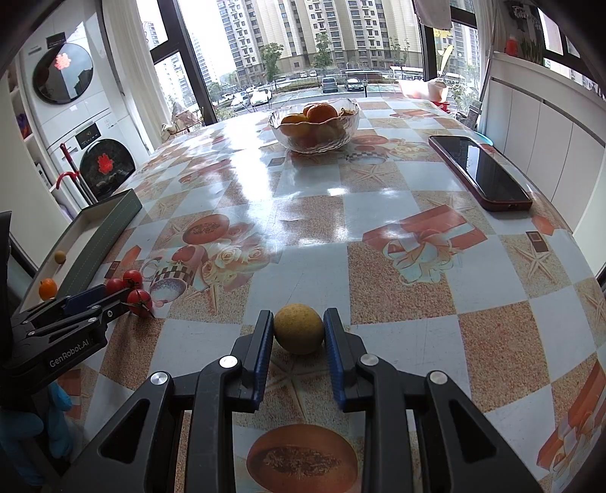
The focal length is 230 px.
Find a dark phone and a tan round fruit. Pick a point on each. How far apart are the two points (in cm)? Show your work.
Dark phone: at (483, 175), depth ≈ 17.7 cm
Tan round fruit: at (297, 324), depth ≈ 10.7 cm
Offset across the image ≈ 23.2 cm
Depth offset = 17.7 − 10.7 = 7.0 cm
Total distance = √(offset across the image² + depth offset²) = √(23.2² + 7.0²) = 24.2 cm
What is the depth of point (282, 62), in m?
2.190
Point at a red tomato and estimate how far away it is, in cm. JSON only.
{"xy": [137, 297], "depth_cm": 14.9}
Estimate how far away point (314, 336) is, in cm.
10.7
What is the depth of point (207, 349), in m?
0.131
